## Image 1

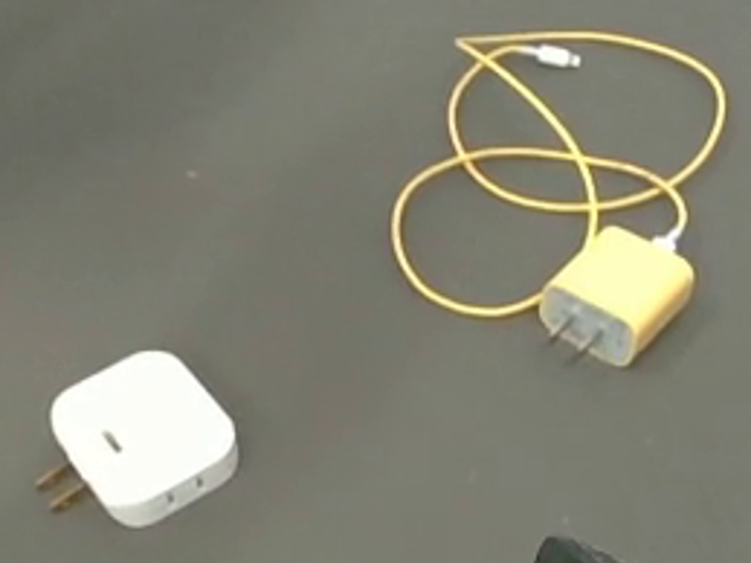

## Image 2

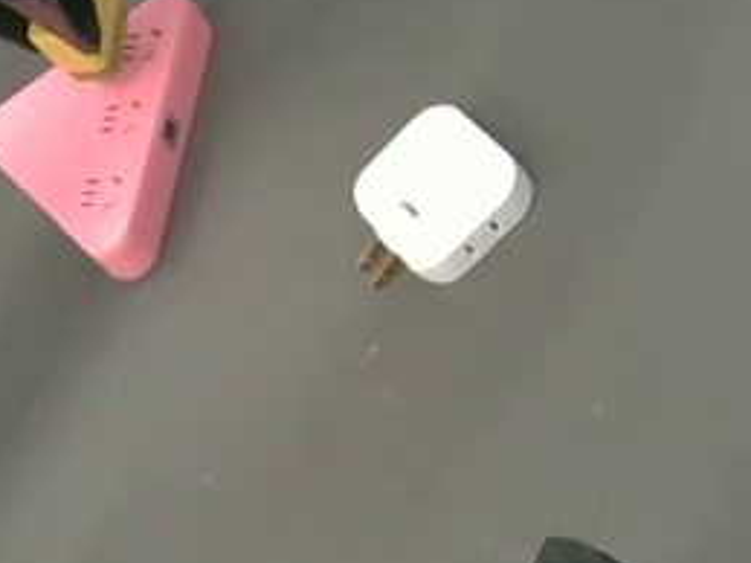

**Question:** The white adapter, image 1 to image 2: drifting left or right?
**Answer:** Right.

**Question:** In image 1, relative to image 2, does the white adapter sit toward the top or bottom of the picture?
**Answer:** Bottom.

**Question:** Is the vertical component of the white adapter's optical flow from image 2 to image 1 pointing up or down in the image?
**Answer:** Down.

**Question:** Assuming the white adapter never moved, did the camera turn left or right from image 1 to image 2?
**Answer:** Left.

